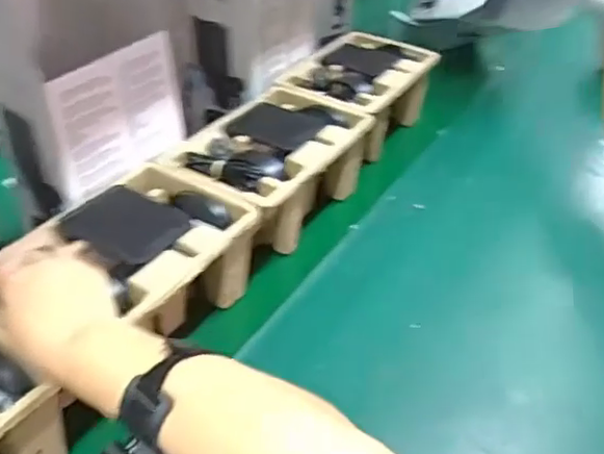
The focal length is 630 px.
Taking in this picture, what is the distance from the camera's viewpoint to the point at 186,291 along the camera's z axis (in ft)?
2.048

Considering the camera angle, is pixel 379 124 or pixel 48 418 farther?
pixel 379 124

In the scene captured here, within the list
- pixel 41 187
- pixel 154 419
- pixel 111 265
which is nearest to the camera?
pixel 154 419

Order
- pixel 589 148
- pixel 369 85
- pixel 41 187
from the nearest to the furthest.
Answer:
1. pixel 41 187
2. pixel 369 85
3. pixel 589 148

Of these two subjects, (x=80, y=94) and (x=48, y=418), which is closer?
(x=48, y=418)

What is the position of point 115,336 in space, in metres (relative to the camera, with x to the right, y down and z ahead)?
(-0.123, 0.073, 0.432)

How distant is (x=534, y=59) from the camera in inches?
46.02

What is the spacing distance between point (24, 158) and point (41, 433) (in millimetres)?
275

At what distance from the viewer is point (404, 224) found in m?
0.783

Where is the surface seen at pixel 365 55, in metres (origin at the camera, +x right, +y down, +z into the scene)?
(0.093, -0.247, 0.893)

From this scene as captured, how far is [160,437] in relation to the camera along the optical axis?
1.177ft

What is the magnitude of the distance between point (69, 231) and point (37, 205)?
4.72 inches

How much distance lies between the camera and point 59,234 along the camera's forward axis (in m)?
0.563

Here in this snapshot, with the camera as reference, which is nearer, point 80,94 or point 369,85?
point 80,94

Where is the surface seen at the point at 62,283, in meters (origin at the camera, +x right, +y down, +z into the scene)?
(-0.167, 0.039, 0.456)

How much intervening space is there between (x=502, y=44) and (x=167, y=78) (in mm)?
809

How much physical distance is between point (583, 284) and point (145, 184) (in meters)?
0.486

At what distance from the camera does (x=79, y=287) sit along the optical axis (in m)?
0.458

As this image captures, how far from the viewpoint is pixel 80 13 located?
2.116 feet

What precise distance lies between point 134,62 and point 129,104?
41mm

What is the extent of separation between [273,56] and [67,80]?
34.0cm

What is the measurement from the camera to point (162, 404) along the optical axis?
0.360 m

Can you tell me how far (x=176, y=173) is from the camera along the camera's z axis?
25.54 inches
